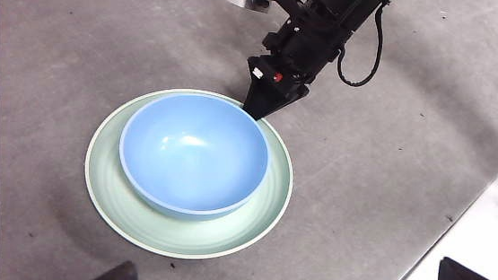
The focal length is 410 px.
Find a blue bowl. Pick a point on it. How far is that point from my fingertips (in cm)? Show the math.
Where the fingertips would meet: at (292, 270), depth: about 12.3 cm
Blue bowl: at (194, 152), depth: about 44.1 cm
Forward = object depth - fingertip depth = 44.1 - 12.3 = 31.8 cm
Right of the fingertips: about -10.4 cm
Down from the fingertips: about -5.2 cm
Distance = sqrt(forward^2 + right^2 + down^2) = sqrt(31.8^2 + (-10.4)^2 + (-5.2)^2) = 33.9 cm
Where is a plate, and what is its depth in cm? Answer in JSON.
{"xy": [181, 239], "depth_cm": 38.8}
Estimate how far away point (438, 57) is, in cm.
65.7
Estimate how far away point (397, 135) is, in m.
0.54
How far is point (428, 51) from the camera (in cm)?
66.0
